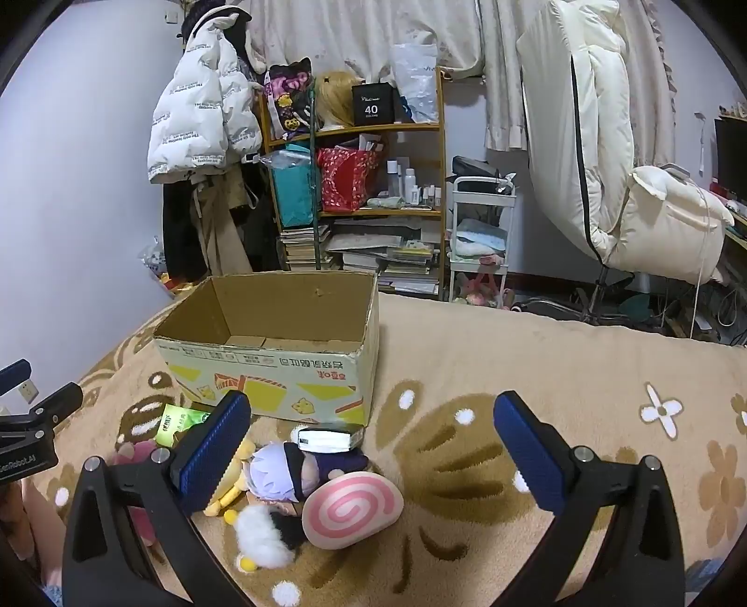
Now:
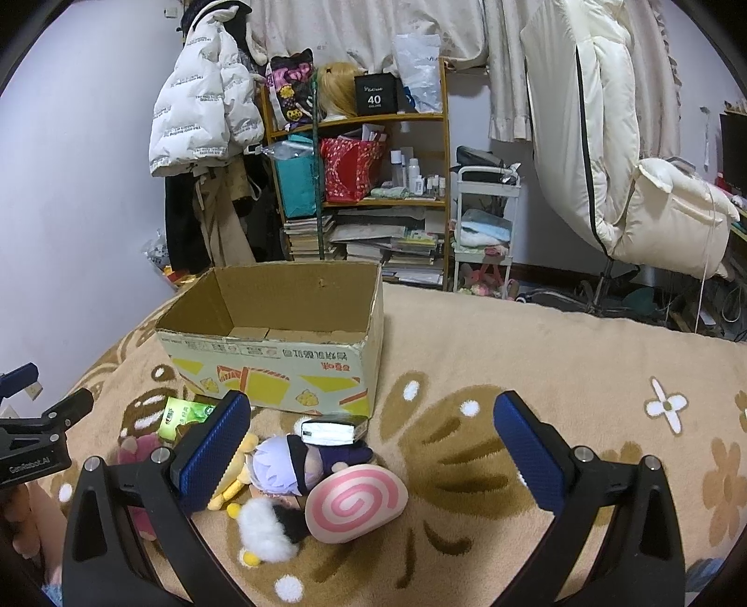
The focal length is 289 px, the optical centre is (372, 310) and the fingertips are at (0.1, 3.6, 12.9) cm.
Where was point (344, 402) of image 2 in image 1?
[340, 410]
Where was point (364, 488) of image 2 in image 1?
[360, 495]
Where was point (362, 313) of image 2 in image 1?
[357, 323]
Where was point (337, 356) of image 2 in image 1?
[333, 364]
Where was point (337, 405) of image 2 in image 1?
[333, 414]
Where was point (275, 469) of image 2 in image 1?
[272, 476]
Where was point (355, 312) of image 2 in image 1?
[351, 322]
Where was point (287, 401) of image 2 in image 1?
[283, 409]
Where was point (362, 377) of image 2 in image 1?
[358, 385]
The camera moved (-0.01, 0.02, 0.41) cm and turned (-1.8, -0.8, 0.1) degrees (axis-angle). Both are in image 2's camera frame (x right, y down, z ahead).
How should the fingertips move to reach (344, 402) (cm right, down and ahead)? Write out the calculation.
In image 1: (340, 410)
Lens distortion: small
Corrected for the turn = (340, 410) rotated by (1.8, 0.8, -0.1) degrees = (345, 400)
Disparity in y = 400 − 402 = -2 px, too small to triangulate
Depth ≈ 27.6 cm
Right of the camera ≈ -2.8 cm
Down from the camera ≈ 9.1 cm
Offset = (right, down, depth) − fingertips = (-2.8, 9.1, 27.6) − (0.1, 3.6, 12.9) = (-2.9, 5.5, 14.7) cm
Is that point where the fingertips would close? no
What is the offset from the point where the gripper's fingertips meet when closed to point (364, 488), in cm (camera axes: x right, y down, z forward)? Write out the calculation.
In image 1: (360, 495)
Lens distortion: too large to triangulate
Depth ≈ 18.7 cm
Right of the camera ≈ -0.6 cm
Down from the camera ≈ 13.4 cm
Offset = (right, down, depth) − fingertips = (-0.6, 13.4, 18.7) − (0.1, 3.6, 12.9) = (-0.7, 9.8, 5.8) cm
Is that point where the fingertips would close? no
